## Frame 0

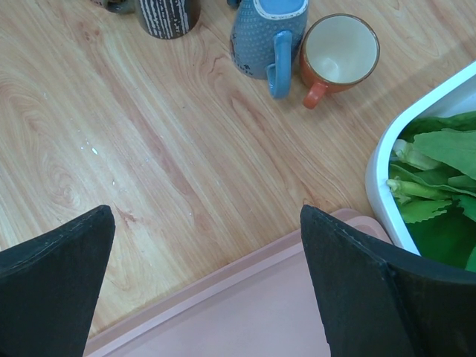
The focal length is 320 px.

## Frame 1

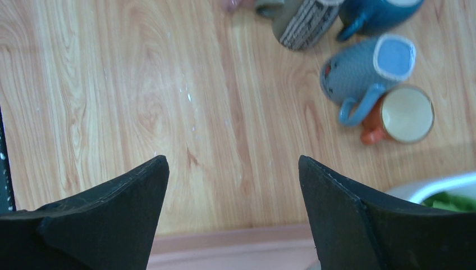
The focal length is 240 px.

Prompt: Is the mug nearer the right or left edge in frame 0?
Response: Right

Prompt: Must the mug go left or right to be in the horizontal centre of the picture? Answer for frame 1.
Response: Left

